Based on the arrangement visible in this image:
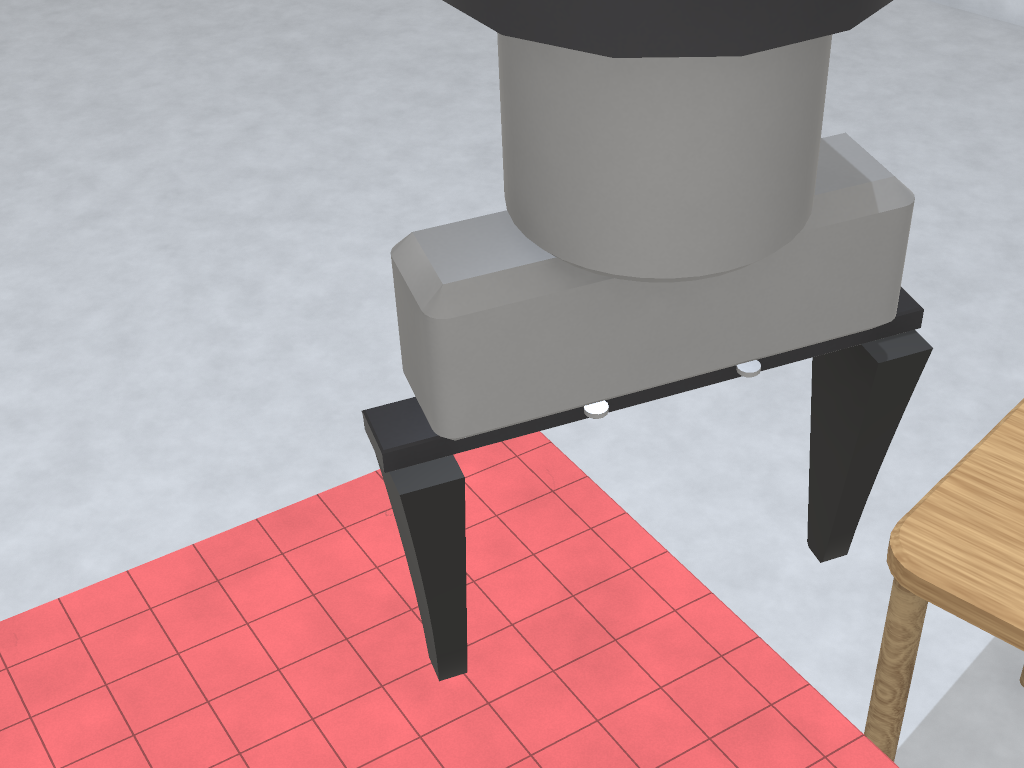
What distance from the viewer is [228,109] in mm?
2744

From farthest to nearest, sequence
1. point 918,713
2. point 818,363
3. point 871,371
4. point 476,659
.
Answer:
point 918,713 > point 476,659 > point 818,363 > point 871,371

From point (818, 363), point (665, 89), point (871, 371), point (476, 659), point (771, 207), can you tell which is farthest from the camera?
point (476, 659)

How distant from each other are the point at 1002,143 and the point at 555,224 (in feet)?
8.24

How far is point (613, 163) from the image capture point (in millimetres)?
245

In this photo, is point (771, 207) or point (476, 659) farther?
point (476, 659)

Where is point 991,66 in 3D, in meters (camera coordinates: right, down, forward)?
(0.929, -0.615, 2.845)

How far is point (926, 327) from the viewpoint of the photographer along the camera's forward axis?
213.0cm

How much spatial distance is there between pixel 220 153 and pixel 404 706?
2116mm

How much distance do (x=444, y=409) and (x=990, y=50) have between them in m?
2.88

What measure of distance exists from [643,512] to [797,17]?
5.301 ft

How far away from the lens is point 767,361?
1.010 ft

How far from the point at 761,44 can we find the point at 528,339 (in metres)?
0.08

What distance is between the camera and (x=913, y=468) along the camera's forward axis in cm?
187.4

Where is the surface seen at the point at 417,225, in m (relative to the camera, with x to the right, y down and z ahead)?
(-0.154, -0.258, 2.388)

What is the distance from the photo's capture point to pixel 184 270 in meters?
2.29

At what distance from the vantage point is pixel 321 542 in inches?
27.31

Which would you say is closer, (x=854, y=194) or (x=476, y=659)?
(x=854, y=194)

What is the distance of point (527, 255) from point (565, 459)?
47.6 centimetres

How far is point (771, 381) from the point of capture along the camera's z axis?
202.9cm

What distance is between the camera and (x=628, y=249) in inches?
10.02

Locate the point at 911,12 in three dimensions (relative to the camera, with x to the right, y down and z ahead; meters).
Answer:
(0.834, -0.775, 3.065)
